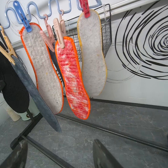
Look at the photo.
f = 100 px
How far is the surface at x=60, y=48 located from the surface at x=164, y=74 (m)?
Roughly 0.452 m in a straight line.
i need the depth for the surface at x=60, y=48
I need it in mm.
Somewhere near 232 mm.
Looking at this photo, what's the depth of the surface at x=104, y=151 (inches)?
3.2 in or so.
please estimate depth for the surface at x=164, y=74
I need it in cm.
I'd say 48.9 cm.
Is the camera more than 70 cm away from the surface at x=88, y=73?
no
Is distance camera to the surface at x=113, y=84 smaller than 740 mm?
yes
